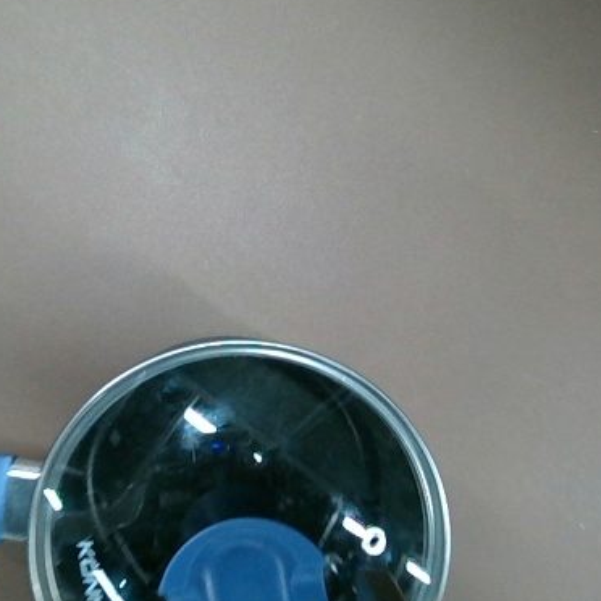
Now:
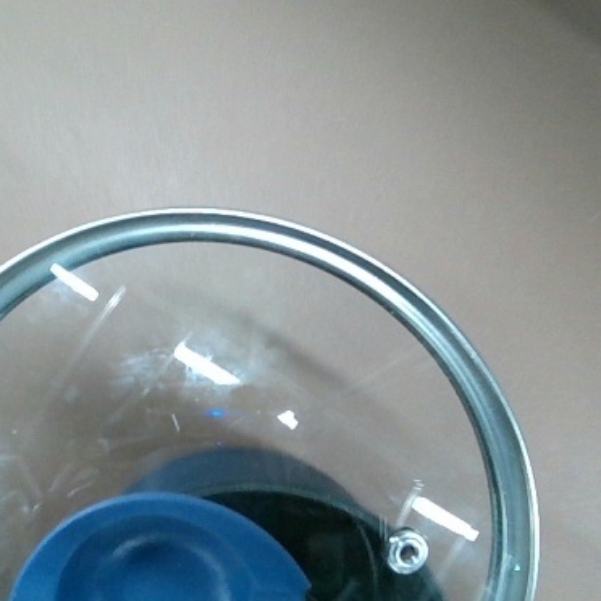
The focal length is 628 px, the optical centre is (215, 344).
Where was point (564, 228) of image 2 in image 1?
[564, 140]
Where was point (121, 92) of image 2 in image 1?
out of view
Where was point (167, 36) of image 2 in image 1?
out of view
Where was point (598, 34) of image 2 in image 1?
out of view
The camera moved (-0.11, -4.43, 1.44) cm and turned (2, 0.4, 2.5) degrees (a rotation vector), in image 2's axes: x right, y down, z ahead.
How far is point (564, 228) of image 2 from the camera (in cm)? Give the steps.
In image 1: (564, 140)
Lens distortion: small
Corrected for the turn = (564, 140) rotated by (-2, -0.4, -2.5) degrees = (546, 150)
Shift in y = 150 - 228 = -78 px
Pixels from centre = 150 - 344 = -194 px
Depth = (focal length * move down - pixels from centre * move ahead) / shift = (628 * (-4.43) - (-194) * 1.44) / (-78) = (-2782.04 - (-279.36)) / (-78) = -2502.68 / (-78) = 32.1 cm
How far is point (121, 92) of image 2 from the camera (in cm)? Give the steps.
In image 1: out of view, so can't triangulate
Estimated depth: about 30.3 cm
